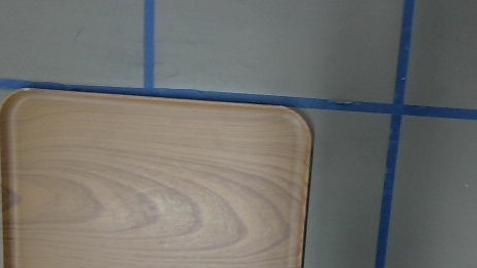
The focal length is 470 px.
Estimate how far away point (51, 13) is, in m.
0.455
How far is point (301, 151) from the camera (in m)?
0.463
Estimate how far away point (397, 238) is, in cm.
47.8
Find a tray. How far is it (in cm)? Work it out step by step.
Pixel: (145, 203)
Edges: (2, 193), (305, 216)
Apparent span = sqrt((305 - 2)^2 + (216 - 193)^2) = 304 px
True span: about 31.0 cm
Distance from the camera = focal length * true span / apparent span = 470 * 31.0 / 304 = 47.9 cm
